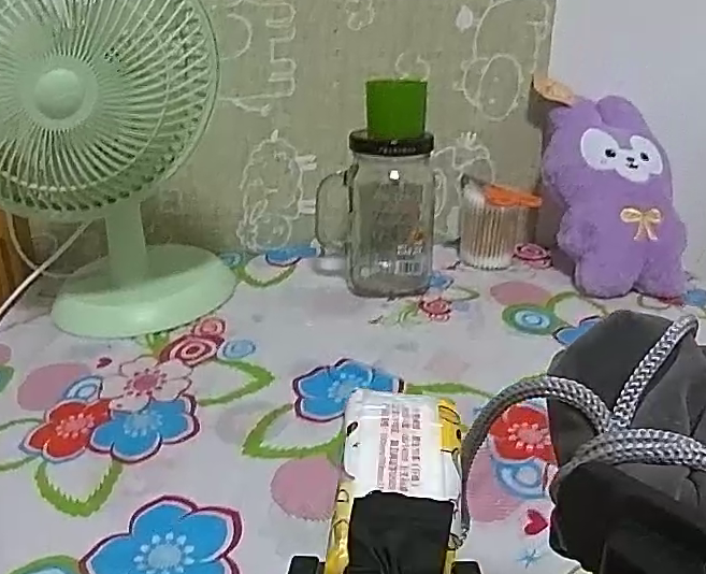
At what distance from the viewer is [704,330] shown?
54.3cm

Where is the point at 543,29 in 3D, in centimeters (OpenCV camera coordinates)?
(19.7, -28.2, 65.3)

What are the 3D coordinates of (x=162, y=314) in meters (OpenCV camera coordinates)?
(-0.162, 0.020, 0.550)

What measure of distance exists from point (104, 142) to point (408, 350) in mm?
275

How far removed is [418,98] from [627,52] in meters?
0.293

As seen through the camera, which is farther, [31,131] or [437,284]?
[437,284]

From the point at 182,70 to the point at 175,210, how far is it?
274 millimetres

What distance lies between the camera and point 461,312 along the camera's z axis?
566 mm

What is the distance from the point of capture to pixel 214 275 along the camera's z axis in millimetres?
605

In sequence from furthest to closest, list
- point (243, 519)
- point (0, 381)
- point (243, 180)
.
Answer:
point (243, 180) → point (0, 381) → point (243, 519)

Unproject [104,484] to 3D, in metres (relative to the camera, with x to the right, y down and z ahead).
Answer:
(-0.150, 0.113, 0.363)

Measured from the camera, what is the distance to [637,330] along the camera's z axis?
0.133m

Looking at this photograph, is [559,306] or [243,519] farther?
[559,306]

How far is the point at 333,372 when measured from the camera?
1.563 feet

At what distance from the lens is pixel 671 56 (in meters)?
0.668

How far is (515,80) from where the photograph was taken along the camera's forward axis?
26.55 inches

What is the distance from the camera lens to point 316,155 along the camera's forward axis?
69.0cm

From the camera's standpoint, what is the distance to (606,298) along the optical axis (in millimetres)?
601

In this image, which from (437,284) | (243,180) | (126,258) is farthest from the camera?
(243,180)

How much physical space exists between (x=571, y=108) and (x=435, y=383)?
1.191ft

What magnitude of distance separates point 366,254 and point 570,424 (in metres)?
0.459

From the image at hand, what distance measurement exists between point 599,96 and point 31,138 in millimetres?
569

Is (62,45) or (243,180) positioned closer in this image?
(62,45)
